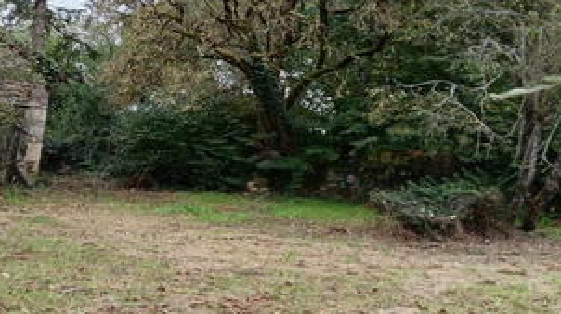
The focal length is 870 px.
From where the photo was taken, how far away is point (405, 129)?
13.0 meters

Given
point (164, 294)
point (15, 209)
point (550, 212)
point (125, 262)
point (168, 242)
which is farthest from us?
point (550, 212)

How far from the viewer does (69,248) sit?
25.6 ft

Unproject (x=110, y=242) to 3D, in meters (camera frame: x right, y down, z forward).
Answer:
(-1.64, 0.82, 8.34)

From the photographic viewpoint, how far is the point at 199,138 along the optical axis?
49.9ft

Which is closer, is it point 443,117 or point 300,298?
point 300,298

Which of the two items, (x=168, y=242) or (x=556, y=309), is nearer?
(x=556, y=309)

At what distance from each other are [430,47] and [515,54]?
3.82 meters

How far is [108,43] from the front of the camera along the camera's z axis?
1626 centimetres

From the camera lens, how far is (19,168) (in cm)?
1391

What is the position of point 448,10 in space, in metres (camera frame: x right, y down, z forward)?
(2.28, -2.01, 12.07)

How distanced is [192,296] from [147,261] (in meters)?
1.41

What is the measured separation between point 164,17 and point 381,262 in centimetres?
670

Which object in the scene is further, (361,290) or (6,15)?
(6,15)

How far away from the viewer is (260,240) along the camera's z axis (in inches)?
366

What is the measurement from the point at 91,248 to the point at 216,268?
1.30 meters

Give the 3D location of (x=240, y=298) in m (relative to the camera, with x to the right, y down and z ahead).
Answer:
(-0.29, 0.98, 6.15)

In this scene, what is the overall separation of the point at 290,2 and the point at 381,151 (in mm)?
2859

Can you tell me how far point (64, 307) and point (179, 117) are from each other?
9.71 meters

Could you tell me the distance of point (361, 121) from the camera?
571 inches

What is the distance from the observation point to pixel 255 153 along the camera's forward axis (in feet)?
50.4

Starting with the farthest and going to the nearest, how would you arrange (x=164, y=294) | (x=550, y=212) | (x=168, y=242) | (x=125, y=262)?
(x=550, y=212), (x=168, y=242), (x=125, y=262), (x=164, y=294)

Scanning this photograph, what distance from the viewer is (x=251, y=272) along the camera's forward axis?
23.8ft
